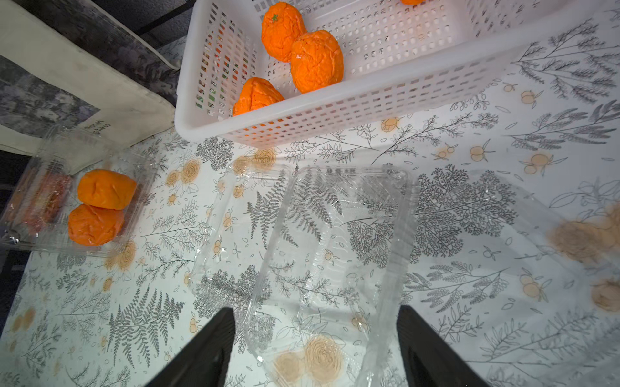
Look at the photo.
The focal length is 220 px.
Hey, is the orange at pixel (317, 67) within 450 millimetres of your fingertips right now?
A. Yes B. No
A.
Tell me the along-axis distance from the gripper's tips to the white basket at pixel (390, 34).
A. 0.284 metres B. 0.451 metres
A.
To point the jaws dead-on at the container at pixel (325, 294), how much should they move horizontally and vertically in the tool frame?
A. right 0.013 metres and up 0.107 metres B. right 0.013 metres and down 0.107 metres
B.
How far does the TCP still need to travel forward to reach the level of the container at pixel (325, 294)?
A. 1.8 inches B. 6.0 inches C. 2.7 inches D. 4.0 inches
D.
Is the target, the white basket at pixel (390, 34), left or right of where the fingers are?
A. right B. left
A.
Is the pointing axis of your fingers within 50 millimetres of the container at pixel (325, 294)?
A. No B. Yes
A.
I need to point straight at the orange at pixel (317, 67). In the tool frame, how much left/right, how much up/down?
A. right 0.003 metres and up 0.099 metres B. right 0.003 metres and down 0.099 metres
A.
